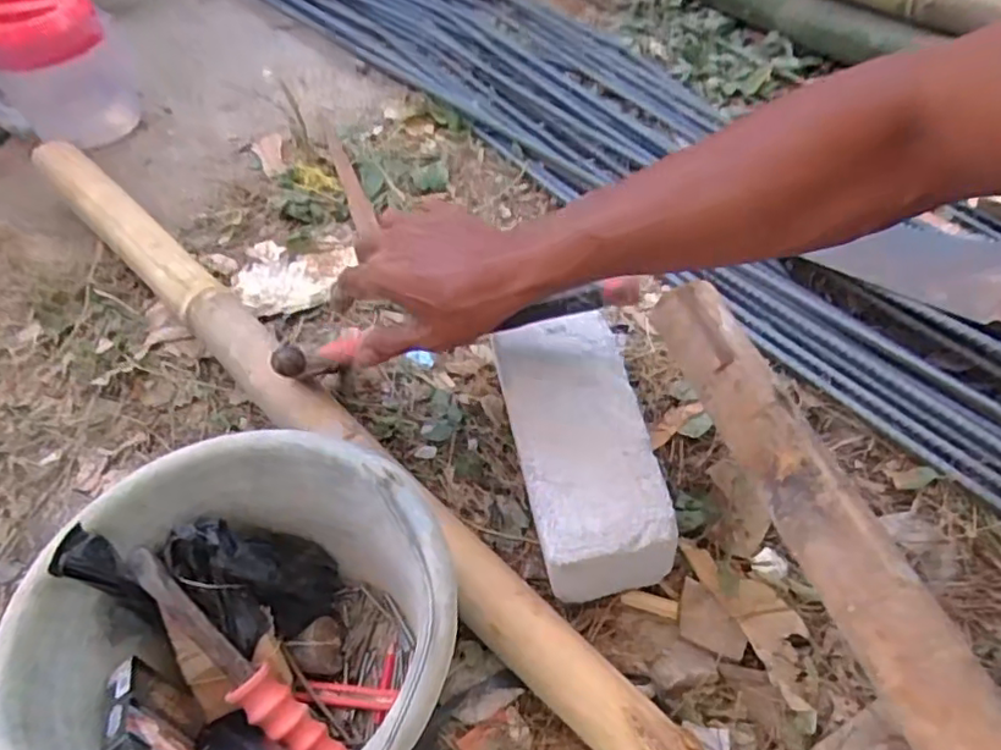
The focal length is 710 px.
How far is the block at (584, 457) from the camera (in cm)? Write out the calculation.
Endpoints: (554, 319), (622, 593)
Physical span ≈ 23.4 cm
Span in pixels = √((622 − 554)² + (593 − 319)²) = 282 px
Distance from the camera = focal length × physical span / span in pixels = 710 × 23.4 / 282 = 58.9 cm
